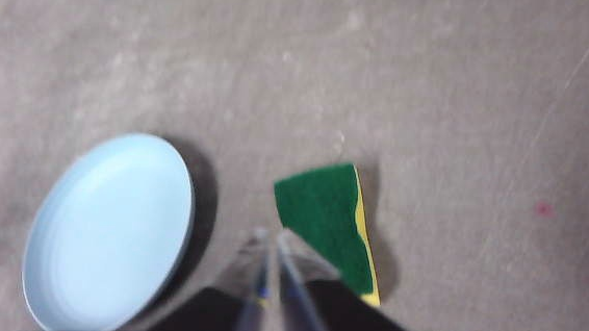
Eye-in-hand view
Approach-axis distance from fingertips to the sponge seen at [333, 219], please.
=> 18.5 cm
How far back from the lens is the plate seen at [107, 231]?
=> 46.7 cm
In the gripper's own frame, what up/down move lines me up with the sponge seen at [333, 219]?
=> down 9.5 cm
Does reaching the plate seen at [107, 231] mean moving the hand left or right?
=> left
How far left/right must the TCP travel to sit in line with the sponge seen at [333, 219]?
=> right 4.4 cm
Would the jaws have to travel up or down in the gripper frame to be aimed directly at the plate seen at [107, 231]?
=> down
